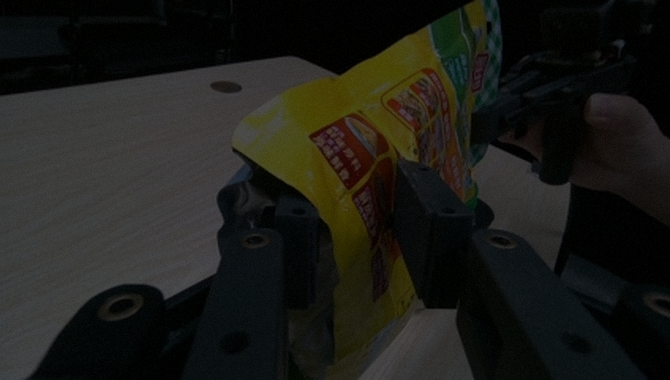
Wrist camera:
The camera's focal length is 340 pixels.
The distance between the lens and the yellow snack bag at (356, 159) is 103 millimeters.
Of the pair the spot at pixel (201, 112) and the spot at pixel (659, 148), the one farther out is the spot at pixel (201, 112).
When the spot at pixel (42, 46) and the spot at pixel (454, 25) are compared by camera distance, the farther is the spot at pixel (42, 46).
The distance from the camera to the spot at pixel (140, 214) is 303 millimeters.
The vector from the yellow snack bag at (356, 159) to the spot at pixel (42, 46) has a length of 1754 millimeters.
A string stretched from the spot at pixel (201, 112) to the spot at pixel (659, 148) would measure 497 millimeters.
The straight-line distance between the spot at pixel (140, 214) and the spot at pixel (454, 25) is 286 millimeters.
